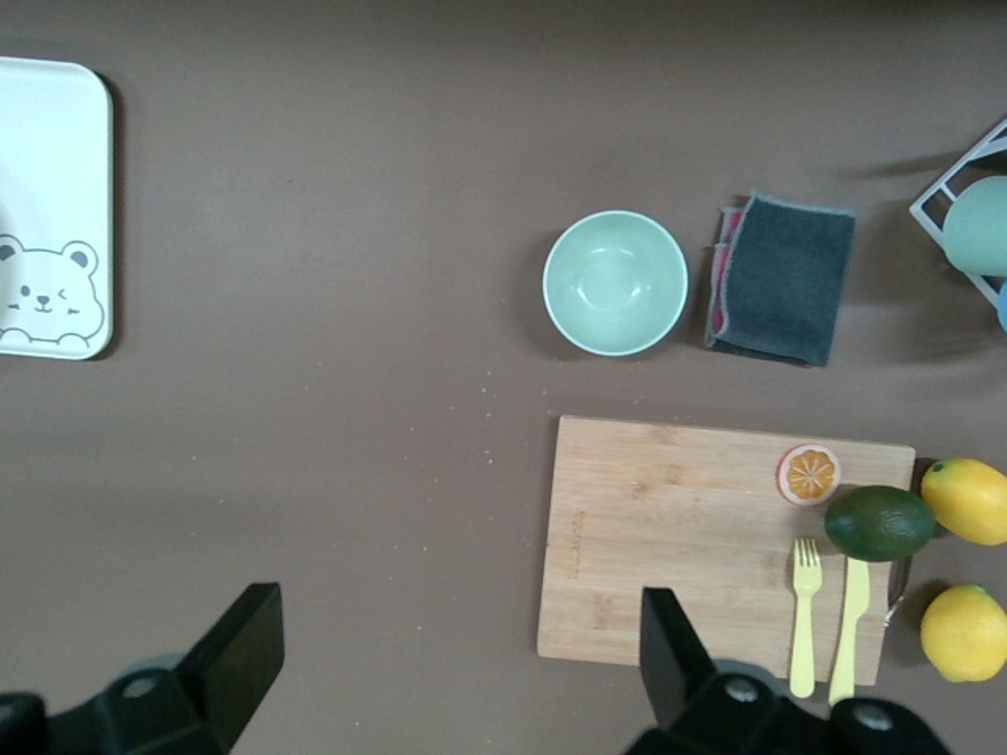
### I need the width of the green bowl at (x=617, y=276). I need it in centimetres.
12.1 cm

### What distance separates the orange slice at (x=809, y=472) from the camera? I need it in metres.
0.558 m

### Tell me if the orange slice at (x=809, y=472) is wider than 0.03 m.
Yes

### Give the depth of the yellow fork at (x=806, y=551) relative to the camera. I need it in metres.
0.564 m

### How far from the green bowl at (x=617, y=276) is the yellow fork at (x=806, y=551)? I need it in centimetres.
31.1 cm

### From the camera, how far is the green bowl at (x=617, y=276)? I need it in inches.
21.5 in

